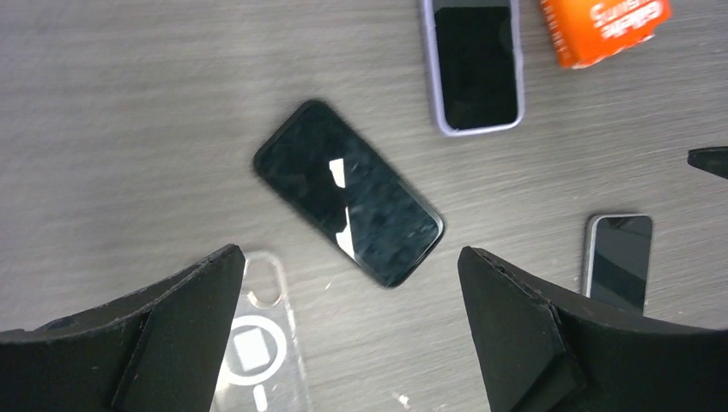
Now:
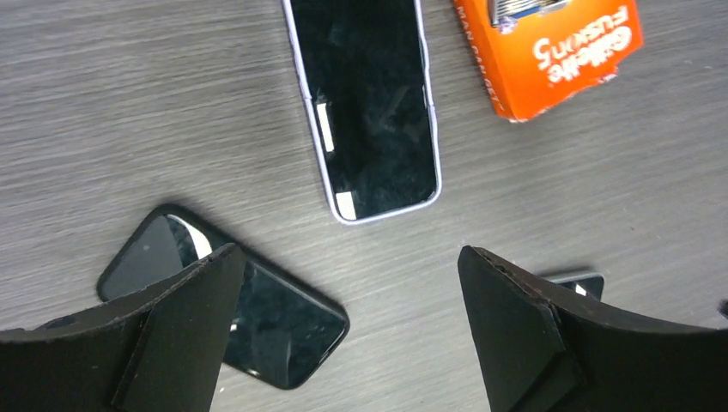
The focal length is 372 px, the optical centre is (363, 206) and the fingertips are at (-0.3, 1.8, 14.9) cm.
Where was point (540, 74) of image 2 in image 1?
[596, 31]
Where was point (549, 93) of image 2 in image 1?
[603, 46]
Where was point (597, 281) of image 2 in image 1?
[646, 222]
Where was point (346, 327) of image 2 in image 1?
[441, 232]
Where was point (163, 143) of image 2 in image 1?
[317, 53]
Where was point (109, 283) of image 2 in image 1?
[264, 164]
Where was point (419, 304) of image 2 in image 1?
[498, 226]
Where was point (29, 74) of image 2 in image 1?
out of view
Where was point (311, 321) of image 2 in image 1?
[415, 219]
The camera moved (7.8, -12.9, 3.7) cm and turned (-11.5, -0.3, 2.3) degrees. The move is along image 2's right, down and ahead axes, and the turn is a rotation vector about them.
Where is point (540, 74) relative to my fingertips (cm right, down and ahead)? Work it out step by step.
Match in image 1: (596, 31)
Lens distortion: small
With the camera's turn undone = (596, 31) rotated by (11.5, 0.3, -2.3) degrees = (620, -83)
Shift in y = -83 - 74 = -157 px
Pixels from centre = -83 - 206 = -289 px
Depth = (focal length * move down - pixels from centre * move ahead) / shift = (372 * (-12.9) - (-289) * 3.7) / (-157) = (-4798.8 - (-1069.3)) / (-157) = -3729.5 / (-157) = 23.8 cm
Right of the camera ~ 11.4 cm
Down from the camera ~ -8.6 cm
From the fingertips = (right, down, depth) - fingertips = (11.4, -8.6, 23.8) - (-0.3, 1.8, 14.9) = (11.7, -10.4, 8.9) cm
If I closed now, would that point be between the fingertips? no
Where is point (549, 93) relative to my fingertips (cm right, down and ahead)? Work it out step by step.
Match in image 1: (603, 46)
Lens distortion: small
With the camera's turn undone = (603, 46) rotated by (11.5, 0.3, -2.3) degrees = (626, -65)
Shift in y = -65 - 93 = -158 px
Pixels from centre = -65 - 206 = -271 px
Depth = (focal length * move down - pixels from centre * move ahead) / shift = (372 * (-12.9) - (-271) * 3.7) / (-158) = (-4798.8 - (-1002.7)) / (-158) = -3796.1 / (-158) = 24.0 cm
Right of the camera ~ 12.1 cm
Down from the camera ~ -7.4 cm
From the fingertips = (right, down, depth) - fingertips = (12.1, -7.4, 24.0) - (-0.3, 1.8, 14.9) = (12.4, -9.2, 9.1) cm
If I closed now, would that point be between the fingertips? no
